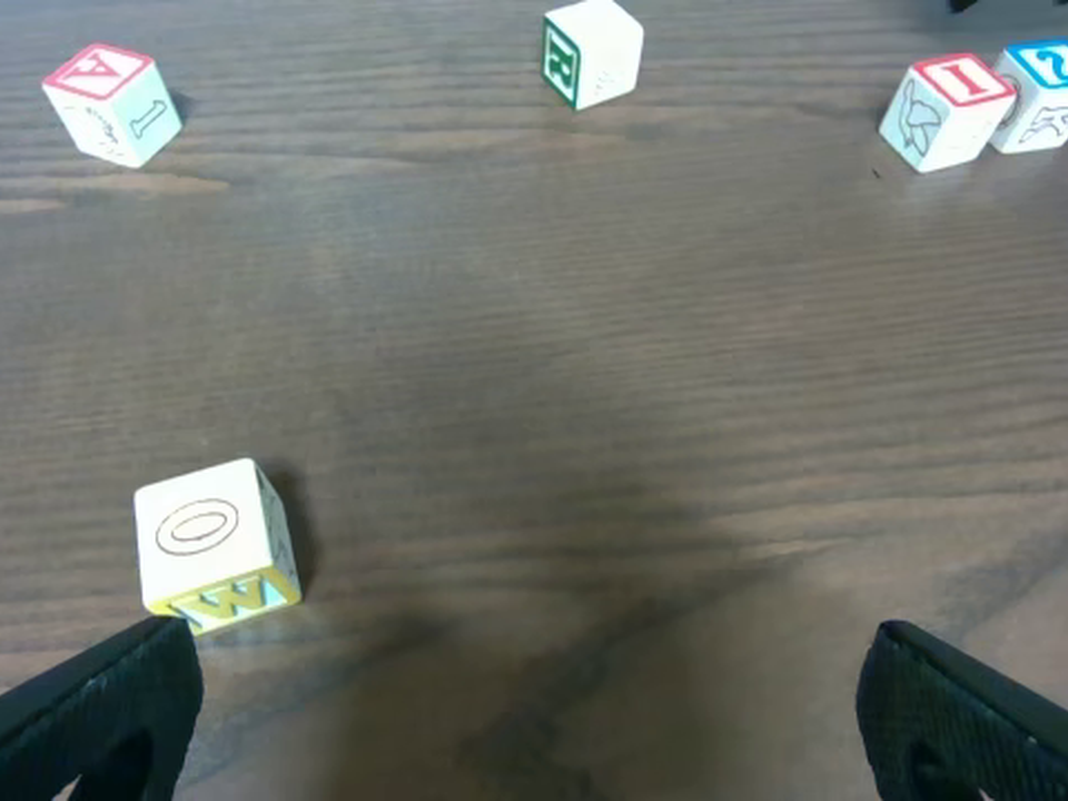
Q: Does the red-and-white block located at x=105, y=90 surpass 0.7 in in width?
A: yep
